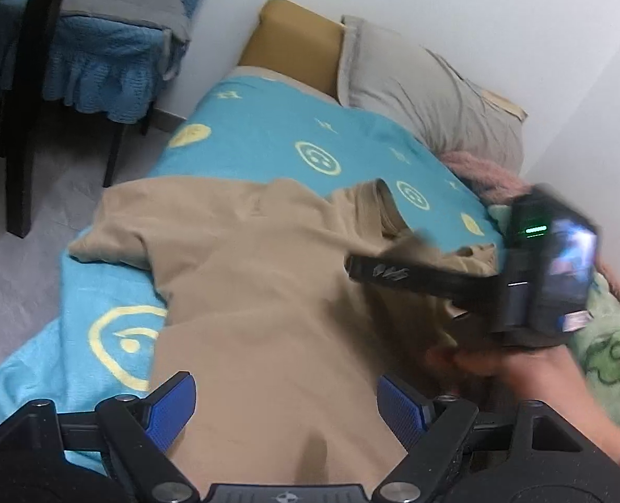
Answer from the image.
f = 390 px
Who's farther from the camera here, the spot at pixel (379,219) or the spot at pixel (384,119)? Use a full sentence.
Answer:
Between the spot at pixel (379,219) and the spot at pixel (384,119), the one lying at greater depth is the spot at pixel (384,119).
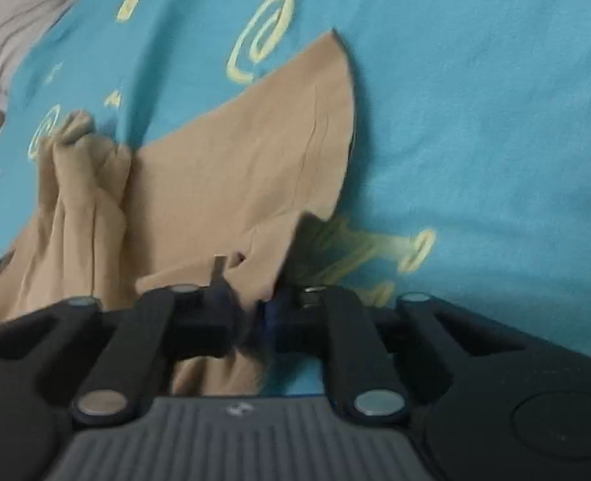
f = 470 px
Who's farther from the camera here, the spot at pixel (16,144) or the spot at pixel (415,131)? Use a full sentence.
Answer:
Between the spot at pixel (16,144) and the spot at pixel (415,131), the one lying at greater depth is the spot at pixel (16,144).
